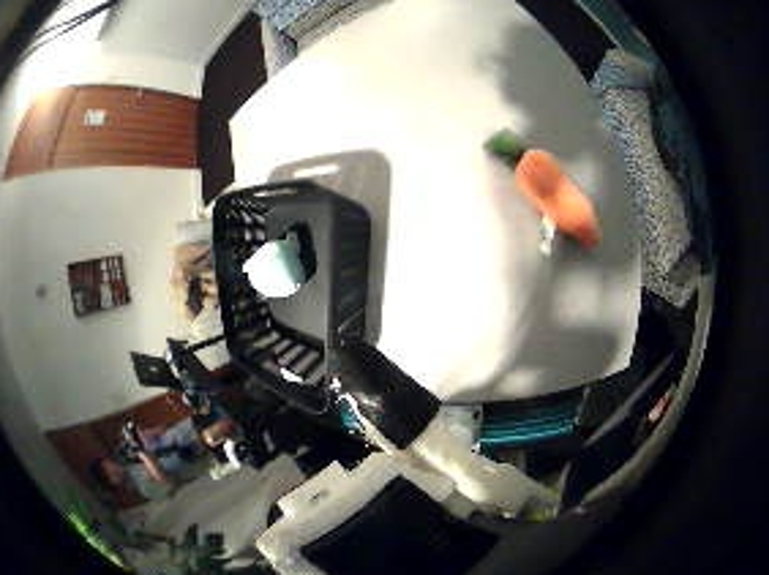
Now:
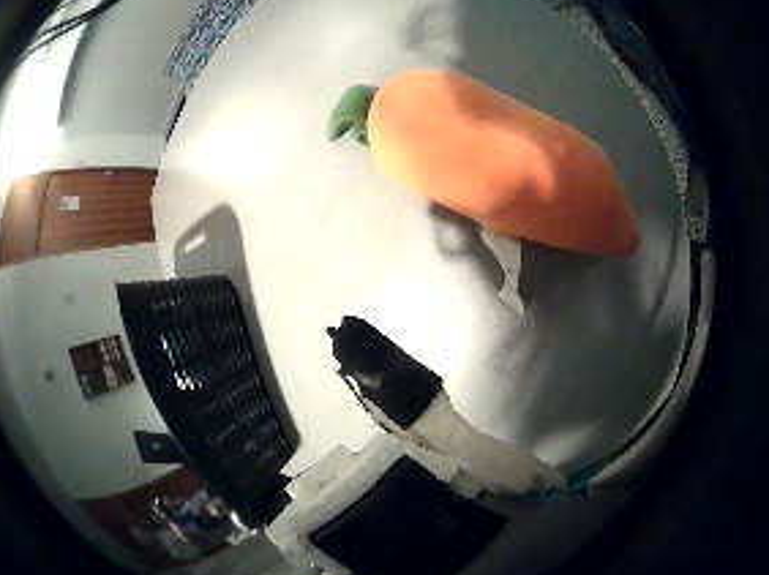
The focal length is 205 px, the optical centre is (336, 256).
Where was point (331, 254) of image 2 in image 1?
[465, 207]
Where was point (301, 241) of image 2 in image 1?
[446, 194]
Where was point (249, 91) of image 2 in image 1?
[415, 78]
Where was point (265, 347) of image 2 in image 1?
[383, 260]
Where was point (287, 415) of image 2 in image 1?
[376, 318]
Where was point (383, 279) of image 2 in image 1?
[491, 227]
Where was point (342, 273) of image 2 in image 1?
[469, 219]
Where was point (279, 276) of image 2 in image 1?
[420, 212]
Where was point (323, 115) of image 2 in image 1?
[478, 131]
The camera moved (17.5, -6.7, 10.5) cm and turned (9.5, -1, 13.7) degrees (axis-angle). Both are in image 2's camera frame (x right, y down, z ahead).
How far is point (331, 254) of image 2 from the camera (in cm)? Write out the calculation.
In image 1: (465, 207)
Lens distortion: too large to triangulate
Estimated depth ~ 16.1 cm
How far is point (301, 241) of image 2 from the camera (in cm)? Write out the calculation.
In image 1: (446, 194)
Lens distortion: too large to triangulate
Estimated depth ~ 17.6 cm
